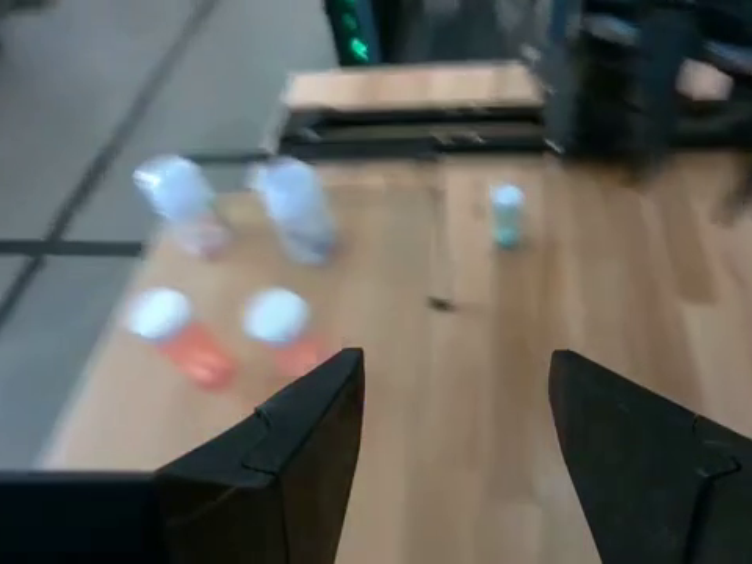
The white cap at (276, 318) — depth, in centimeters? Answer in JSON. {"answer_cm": 23.1}
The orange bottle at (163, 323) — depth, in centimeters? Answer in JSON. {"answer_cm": 23.5}
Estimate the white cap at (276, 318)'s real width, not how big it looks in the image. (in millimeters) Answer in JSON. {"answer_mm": 29}
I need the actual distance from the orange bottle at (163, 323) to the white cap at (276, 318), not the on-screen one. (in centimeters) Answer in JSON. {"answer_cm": 5.4}
